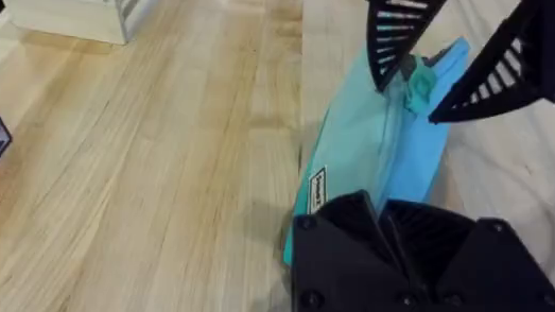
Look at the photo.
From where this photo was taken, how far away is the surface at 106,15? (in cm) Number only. 37.9
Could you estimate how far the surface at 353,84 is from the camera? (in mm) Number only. 282
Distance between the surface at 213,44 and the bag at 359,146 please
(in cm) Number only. 24.6
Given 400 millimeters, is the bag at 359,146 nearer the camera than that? yes
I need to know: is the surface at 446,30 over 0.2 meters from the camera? yes
